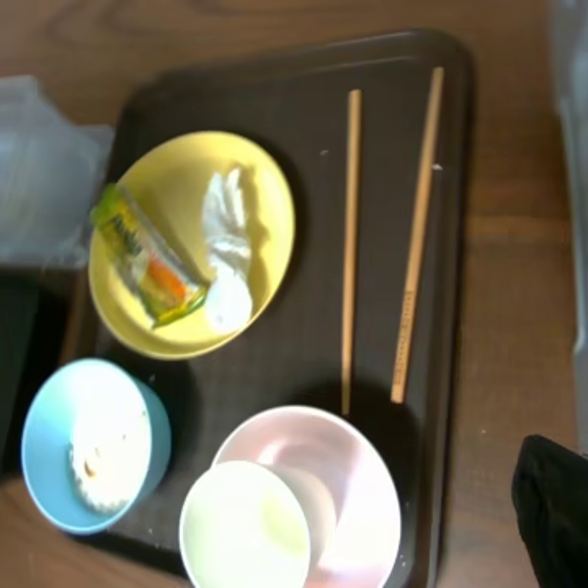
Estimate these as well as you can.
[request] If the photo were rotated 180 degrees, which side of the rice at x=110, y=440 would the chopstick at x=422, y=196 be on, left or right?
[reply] Left.
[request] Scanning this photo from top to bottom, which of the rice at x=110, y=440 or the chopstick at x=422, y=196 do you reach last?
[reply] The rice.
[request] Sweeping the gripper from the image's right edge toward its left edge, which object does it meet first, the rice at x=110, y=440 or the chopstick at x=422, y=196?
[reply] The chopstick.
